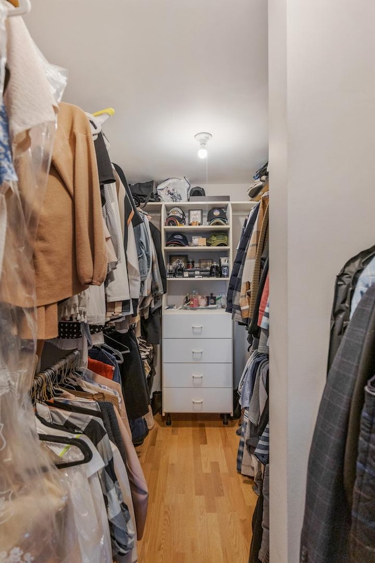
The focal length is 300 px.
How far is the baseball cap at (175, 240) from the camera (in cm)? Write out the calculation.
Endpoints: (165, 242), (188, 242)
Actual size ≈ 21.1 cm
Size in the image = 188 - 165 = 23 px
Distance = focal length × actual size / size in the image = 300 × 21.1 / 23 = 275.2 cm
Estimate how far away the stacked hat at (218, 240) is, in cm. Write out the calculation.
Endpoints: (206, 239), (228, 239)
Actual size ≈ 20.6 cm
Size in the image = 228 - 206 = 22 px
Distance = focal length × actual size / size in the image = 300 × 20.6 / 22 = 280.9 cm
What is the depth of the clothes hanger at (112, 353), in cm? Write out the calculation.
Endpoints: (103, 343), (123, 361)
Actual size ≈ 14.7 cm
Size in the image = √((123 - 103)² + (361 - 343)²) = 27 px
Distance = focal length × actual size / size in the image = 300 × 14.7 / 27 = 163.3 cm
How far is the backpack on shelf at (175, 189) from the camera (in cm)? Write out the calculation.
Endpoints: (156, 189), (189, 189)
Actual size ≈ 30.5 cm
Size in the image = 189 - 156 = 33 px
Distance = focal length × actual size / size in the image = 300 × 30.5 / 33 = 277.3 cm
